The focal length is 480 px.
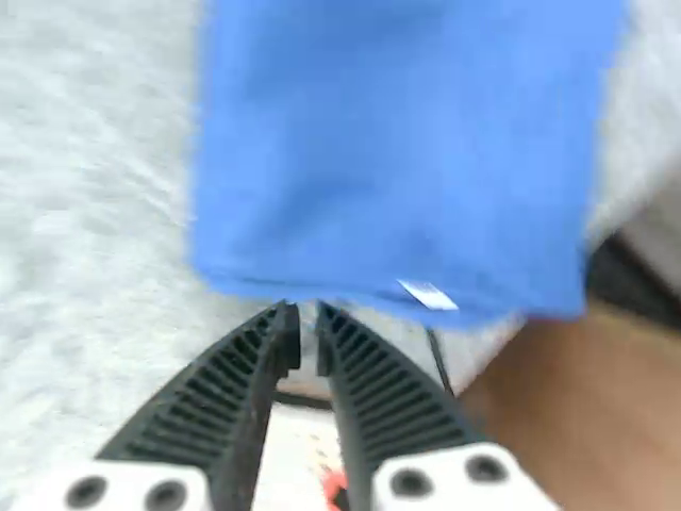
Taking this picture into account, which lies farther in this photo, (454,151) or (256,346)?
(454,151)

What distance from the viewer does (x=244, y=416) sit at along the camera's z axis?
9.3cm

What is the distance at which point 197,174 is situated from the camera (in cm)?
23.6

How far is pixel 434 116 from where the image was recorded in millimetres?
232

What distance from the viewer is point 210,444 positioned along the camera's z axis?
0.09 meters

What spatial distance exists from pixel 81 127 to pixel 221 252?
8.9 centimetres

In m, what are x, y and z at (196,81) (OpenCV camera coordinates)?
(-0.065, -0.079, 0.229)

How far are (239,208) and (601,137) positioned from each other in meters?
0.19

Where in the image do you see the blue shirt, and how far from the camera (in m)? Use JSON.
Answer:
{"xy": [404, 149], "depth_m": 0.234}

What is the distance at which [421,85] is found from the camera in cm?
22.9

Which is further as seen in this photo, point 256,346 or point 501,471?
point 256,346

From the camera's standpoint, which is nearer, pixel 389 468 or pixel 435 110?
pixel 389 468

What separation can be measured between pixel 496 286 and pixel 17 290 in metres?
0.24

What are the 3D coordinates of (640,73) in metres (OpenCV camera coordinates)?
(0.160, -0.092, 0.253)

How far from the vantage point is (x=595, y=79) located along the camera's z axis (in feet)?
0.79

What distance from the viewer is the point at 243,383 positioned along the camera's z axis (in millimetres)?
102

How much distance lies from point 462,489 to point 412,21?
0.678 feet

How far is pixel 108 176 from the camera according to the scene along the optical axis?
0.23m
